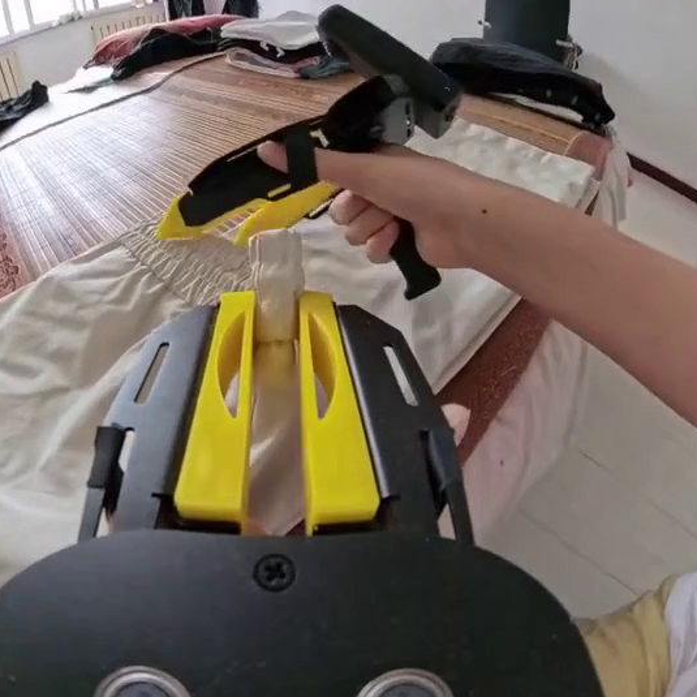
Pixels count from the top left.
Operator: Roughly how far is the spot at pixel <280, 61> from the spot at pixel <108, 46> in the actual scene? Answer in metres. Return JSON.
Robot: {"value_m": 1.89}
Operator: Tell me: the spot at pixel <181, 52> or the spot at pixel <309, 29>, which is nearer the camera? Return JSON.
Robot: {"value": "spot at pixel <309, 29>"}
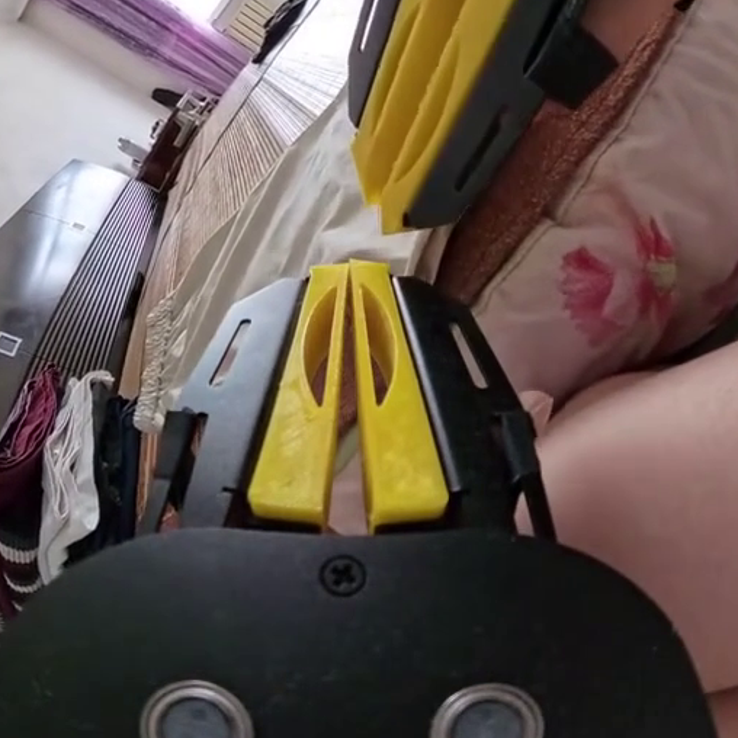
Operator: Roughly how far is the spot at pixel <156, 384> from the spot at pixel <673, 285> in the actual scene? Answer in metres. Return JSON.
Robot: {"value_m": 1.04}
Operator: Tell me: the spot at pixel <89, 234> or the spot at pixel <304, 151>, which is nearer the camera? Return JSON.
Robot: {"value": "spot at pixel <304, 151>"}
